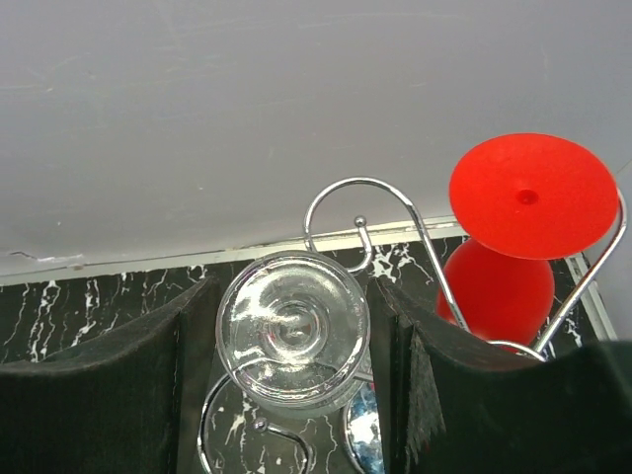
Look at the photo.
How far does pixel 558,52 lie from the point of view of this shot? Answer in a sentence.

Its depth is about 34.5 cm.

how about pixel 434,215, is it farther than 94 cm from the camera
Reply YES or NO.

NO

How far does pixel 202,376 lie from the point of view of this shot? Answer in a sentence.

The camera is 11.3 cm from pixel 202,376.

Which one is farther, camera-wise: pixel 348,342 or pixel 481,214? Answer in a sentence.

That would be pixel 481,214.

